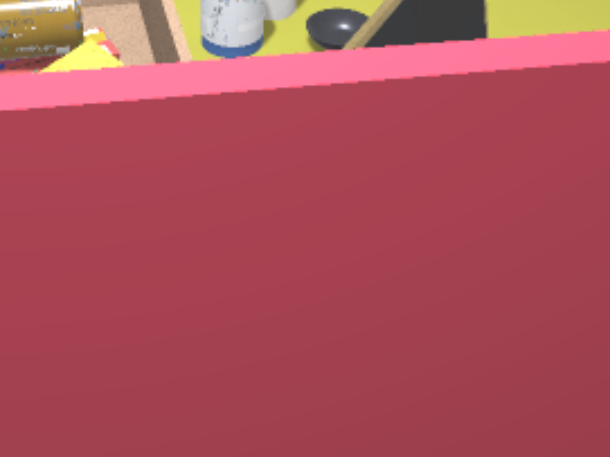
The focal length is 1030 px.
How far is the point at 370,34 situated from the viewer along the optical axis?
2.636 feet

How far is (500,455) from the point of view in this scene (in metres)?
0.523

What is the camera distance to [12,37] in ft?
3.063

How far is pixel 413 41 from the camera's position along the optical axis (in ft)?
2.908

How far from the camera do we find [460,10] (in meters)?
0.985
